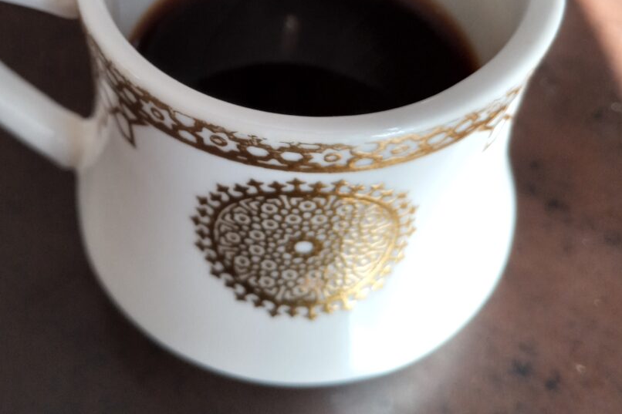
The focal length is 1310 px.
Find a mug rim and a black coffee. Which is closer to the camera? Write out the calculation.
Mug rim: at (358, 123), depth ~ 19.3 cm
Black coffee: at (305, 36), depth ~ 26.3 cm
Comparison: 19.3 < 26.3
Answer: mug rim
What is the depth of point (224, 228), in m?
0.214
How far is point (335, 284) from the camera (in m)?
0.222
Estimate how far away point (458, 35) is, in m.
0.253
